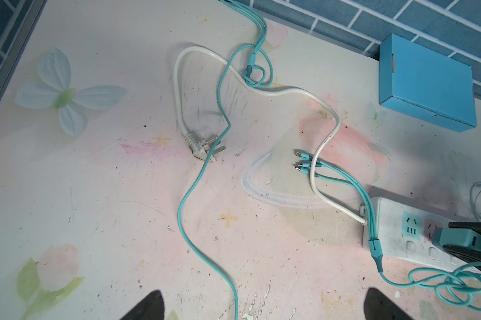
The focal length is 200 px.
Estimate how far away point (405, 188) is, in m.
0.355
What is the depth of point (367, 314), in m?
0.088
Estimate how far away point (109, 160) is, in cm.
25.4
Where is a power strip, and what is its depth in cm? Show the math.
Pixel: (406, 224)
Edge pixels: (410, 261), (423, 210)
Apparent span = √((423 - 410)² + (261 - 210)²) = 53 px
True span ≈ 7.7 cm
Depth = focal length × true span / apparent span = 200 × 7.7 / 53 = 29.1 cm
